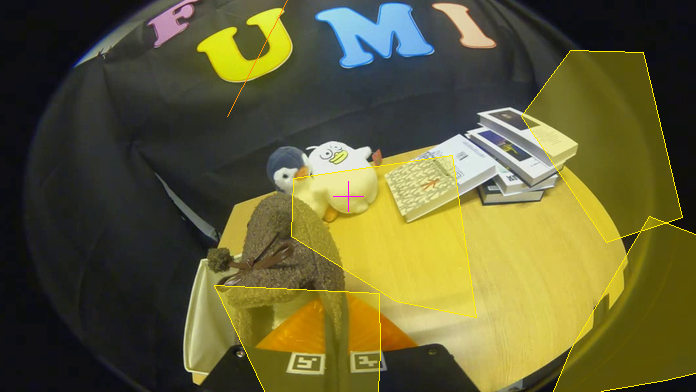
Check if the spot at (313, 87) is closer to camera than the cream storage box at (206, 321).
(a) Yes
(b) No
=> b
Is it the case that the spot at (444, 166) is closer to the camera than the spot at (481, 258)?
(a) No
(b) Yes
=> a
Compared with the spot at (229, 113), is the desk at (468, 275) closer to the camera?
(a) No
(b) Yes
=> b
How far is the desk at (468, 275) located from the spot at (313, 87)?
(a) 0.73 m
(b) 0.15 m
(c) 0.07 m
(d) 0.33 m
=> a
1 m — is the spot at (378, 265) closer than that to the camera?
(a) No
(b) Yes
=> b
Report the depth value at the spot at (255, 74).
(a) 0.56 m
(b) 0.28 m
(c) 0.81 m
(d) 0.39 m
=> a
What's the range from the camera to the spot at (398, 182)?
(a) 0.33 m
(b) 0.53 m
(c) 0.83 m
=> b
